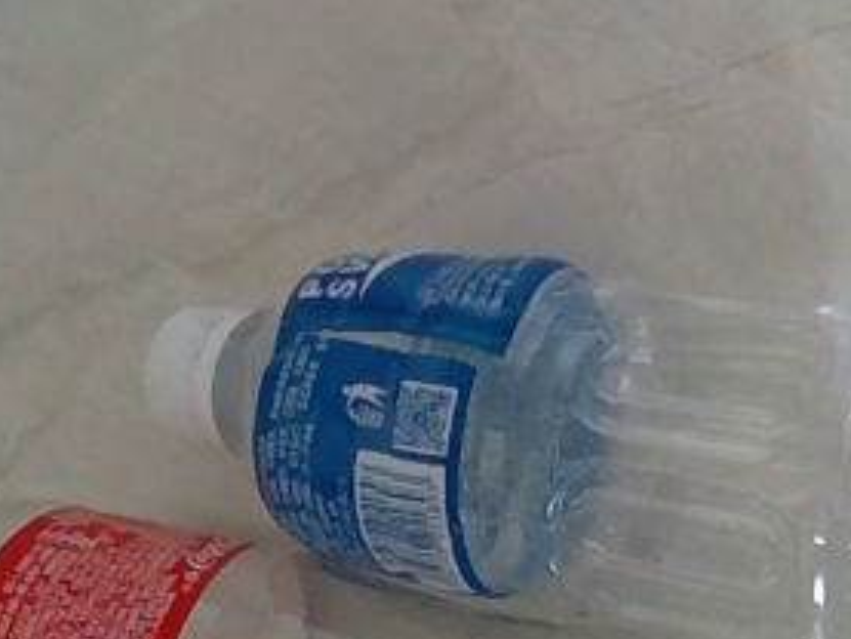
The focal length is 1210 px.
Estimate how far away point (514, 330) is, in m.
0.210
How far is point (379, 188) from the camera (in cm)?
28.7
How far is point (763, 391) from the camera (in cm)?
18.8
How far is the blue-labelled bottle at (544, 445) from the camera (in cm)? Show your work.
True span ≈ 6.4 cm
Opposite edges: (522, 613), (568, 265)
Span in the image = √((568 - 522)² + (613 - 265)²) = 351 px
Distance from the camera = focal length × true span / span in the image = 1210 × 6.4 / 351 = 22.1 cm
